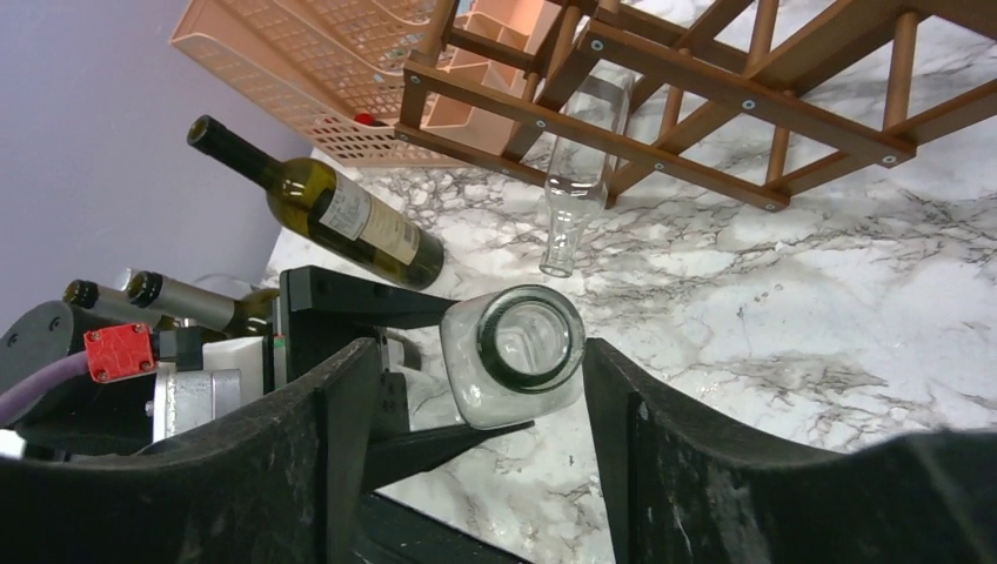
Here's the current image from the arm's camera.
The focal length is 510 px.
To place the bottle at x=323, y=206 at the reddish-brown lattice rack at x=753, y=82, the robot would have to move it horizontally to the right in the image.
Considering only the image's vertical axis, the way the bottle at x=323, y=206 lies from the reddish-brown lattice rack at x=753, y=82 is down.
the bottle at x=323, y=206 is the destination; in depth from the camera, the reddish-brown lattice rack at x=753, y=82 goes farther
